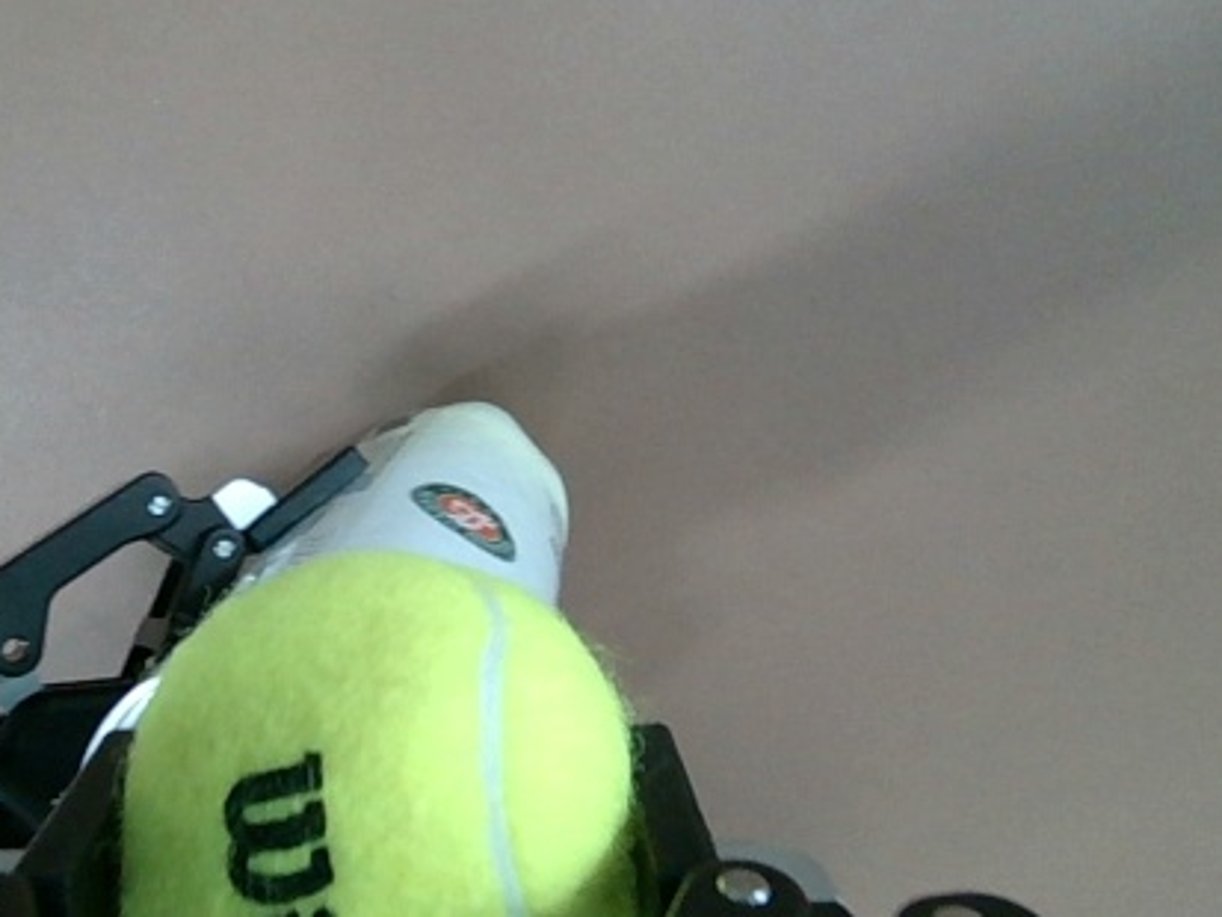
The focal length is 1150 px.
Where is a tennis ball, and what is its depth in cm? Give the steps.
Location: (380, 817)
Endpoints: (125, 807), (631, 807)
Span in pixels = 631 − 125 = 506 px
Actual span ≈ 5.8 cm
Distance = focal length × actual span ÷ span in pixels = 1150 × 5.8 ÷ 506 = 13.2 cm
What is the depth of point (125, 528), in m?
0.26
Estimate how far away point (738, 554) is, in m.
0.40
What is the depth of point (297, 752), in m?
0.12
